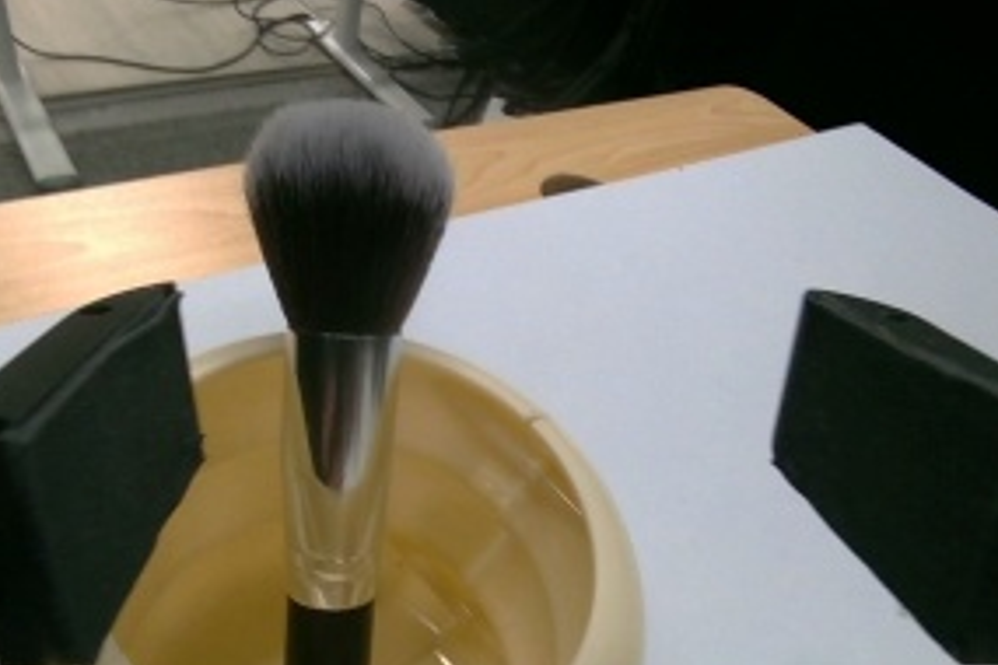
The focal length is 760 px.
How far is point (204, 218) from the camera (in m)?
0.352
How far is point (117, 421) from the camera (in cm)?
8.1
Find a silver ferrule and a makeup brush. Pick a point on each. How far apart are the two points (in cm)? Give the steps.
Silver ferrule: pixel (337, 365), depth: about 12.3 cm
Makeup brush: pixel (348, 180), depth: about 10.5 cm
Difference across the image: about 2.5 cm
Depth difference = 12.3 - 10.5 = 1.8 cm
Distance = sqrt(difference across the image^2 + depth difference^2) = sqrt(2.5^2 + 1.8^2) = 3.1 cm
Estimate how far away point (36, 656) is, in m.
0.074
